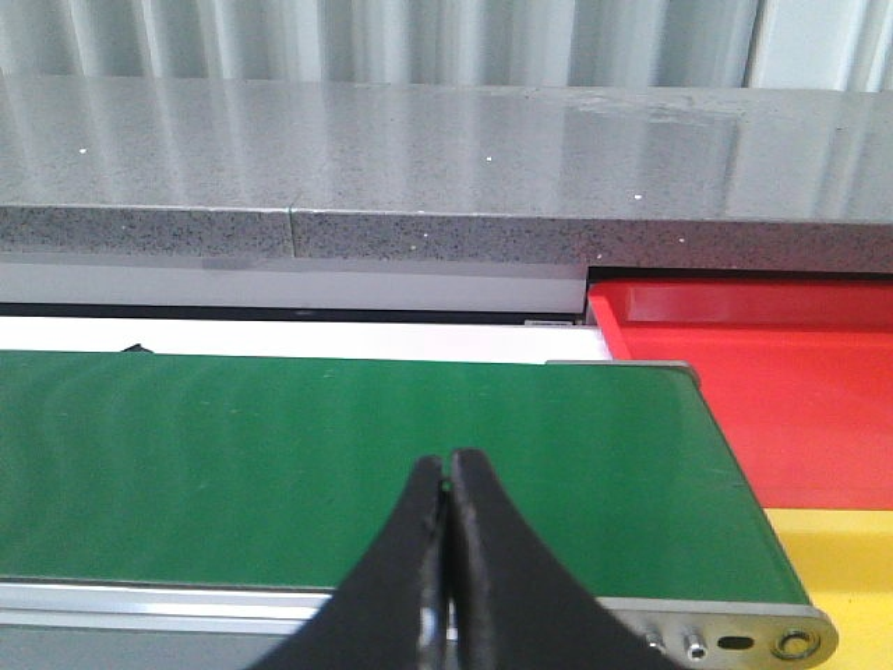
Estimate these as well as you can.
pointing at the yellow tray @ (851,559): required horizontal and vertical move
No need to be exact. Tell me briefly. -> Shift it 18 cm right and 14 cm down.
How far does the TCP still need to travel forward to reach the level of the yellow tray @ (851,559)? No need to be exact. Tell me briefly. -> It's 16 cm.
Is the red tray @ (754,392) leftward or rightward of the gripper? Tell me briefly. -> right
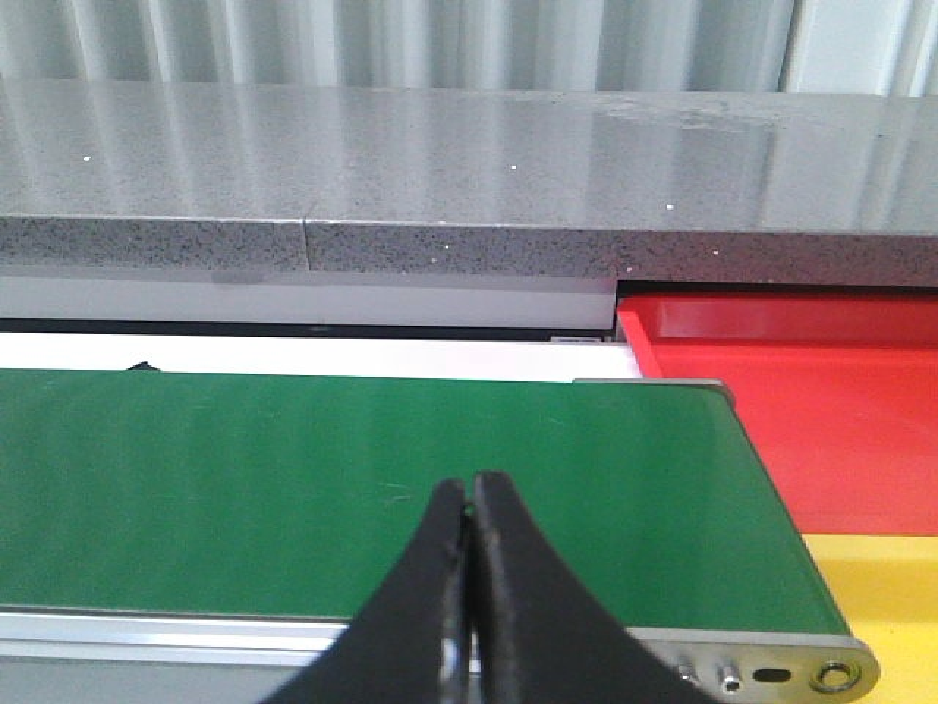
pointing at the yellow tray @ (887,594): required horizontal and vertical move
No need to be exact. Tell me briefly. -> Shift it 18 cm right and 14 cm down.
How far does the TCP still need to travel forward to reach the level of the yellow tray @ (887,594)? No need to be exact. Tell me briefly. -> It's 16 cm.
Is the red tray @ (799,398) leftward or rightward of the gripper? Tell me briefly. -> right
